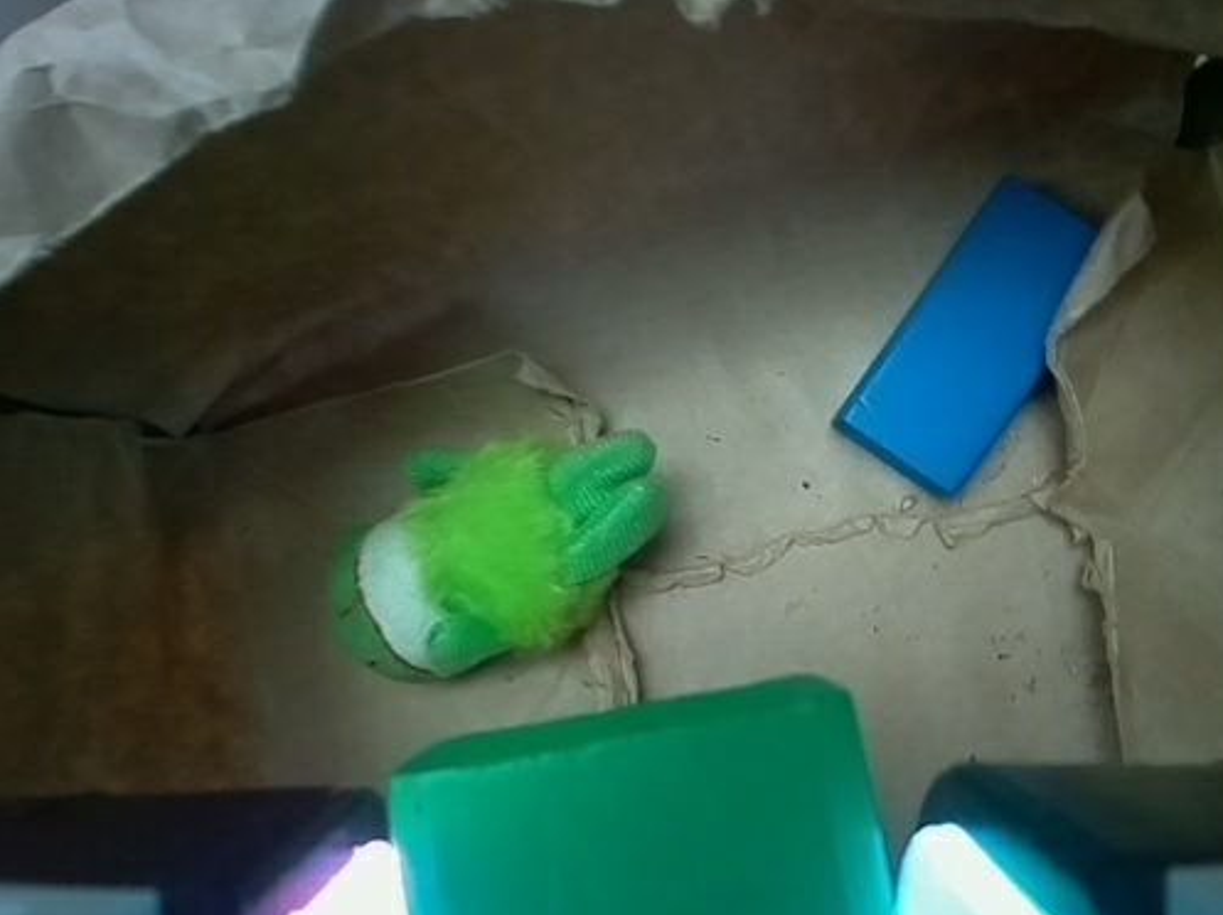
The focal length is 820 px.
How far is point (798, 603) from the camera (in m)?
0.195
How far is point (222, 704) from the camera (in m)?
0.197
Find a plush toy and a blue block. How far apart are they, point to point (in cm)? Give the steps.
Plush toy: at (498, 559), depth ≈ 16.5 cm
Blue block: at (973, 333), depth ≈ 17.9 cm
Gap in the image plane ≈ 11.5 cm
Depth gap = 17.9 - 16.5 = 1.4 cm
Total distance = sqrt(gap in the image plane^2 + depth gap^2) = sqrt(11.5^2 + 1.4^2) = 11.6 cm
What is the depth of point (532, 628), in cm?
16.6
